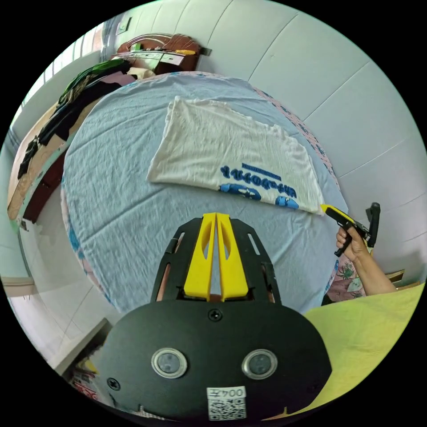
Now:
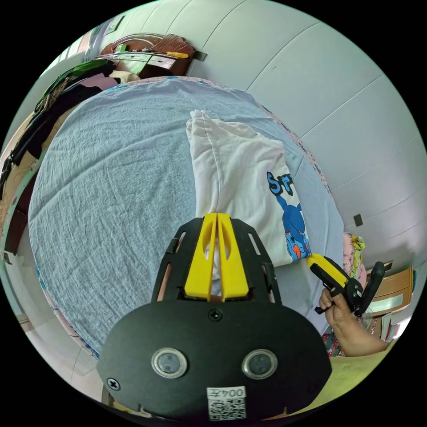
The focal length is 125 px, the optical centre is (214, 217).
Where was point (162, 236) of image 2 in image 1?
[135, 158]
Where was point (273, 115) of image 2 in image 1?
[272, 99]
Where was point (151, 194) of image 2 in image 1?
[136, 140]
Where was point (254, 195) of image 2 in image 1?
[206, 141]
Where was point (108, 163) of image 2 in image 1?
[118, 128]
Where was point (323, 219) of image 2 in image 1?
[308, 185]
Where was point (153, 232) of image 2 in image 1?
[131, 156]
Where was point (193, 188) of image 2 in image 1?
[161, 137]
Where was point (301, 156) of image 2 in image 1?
[293, 132]
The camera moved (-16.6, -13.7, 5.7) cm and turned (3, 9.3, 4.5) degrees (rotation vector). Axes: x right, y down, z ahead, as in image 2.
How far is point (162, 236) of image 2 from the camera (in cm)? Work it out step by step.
Same point in image 1: (135, 158)
Lens distortion: too large to triangulate
Estimated depth ≈ 15.8 cm
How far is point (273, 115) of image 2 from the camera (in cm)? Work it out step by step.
Same point in image 1: (272, 99)
Lens distortion: too large to triangulate
Estimated depth ≈ 65.9 cm
